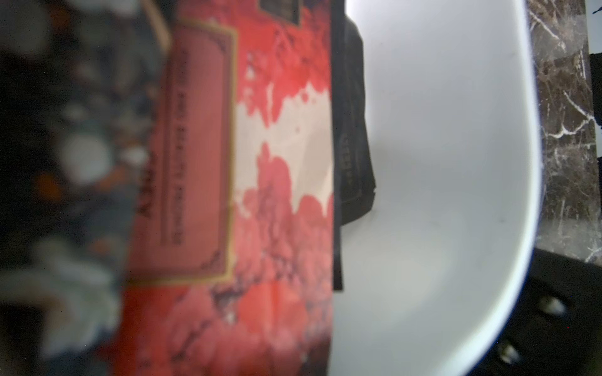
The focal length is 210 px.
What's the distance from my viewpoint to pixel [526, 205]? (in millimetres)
~59 mm.
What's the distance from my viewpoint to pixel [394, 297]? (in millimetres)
~66 mm.
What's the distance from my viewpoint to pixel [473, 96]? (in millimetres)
~67 mm.
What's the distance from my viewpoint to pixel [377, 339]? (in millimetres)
~57 mm.
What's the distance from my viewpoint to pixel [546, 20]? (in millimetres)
~248 mm.
